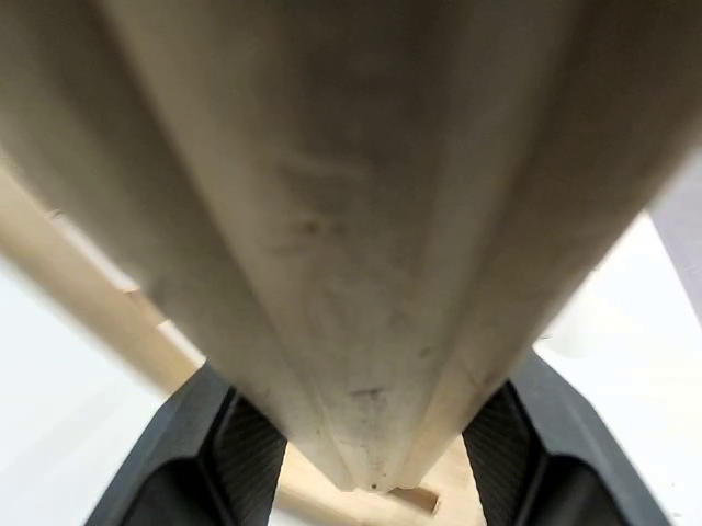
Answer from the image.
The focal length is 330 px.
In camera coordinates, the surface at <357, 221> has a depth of 4 centimetres.
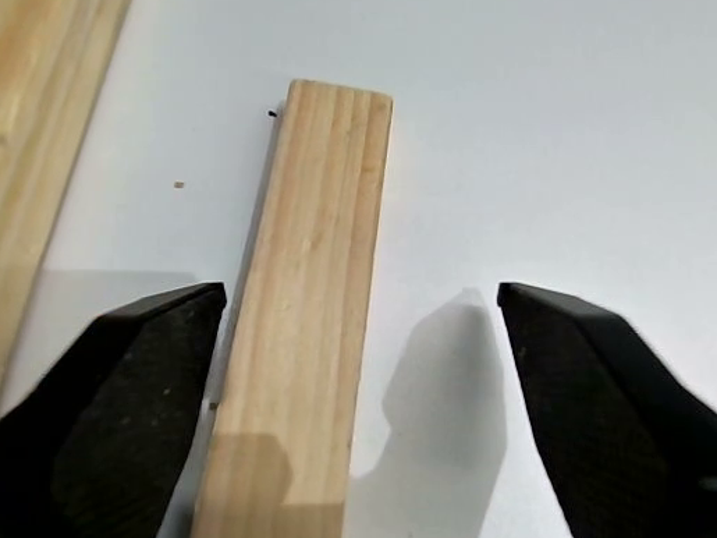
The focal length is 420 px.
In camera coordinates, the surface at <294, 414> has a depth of 8 centimetres.
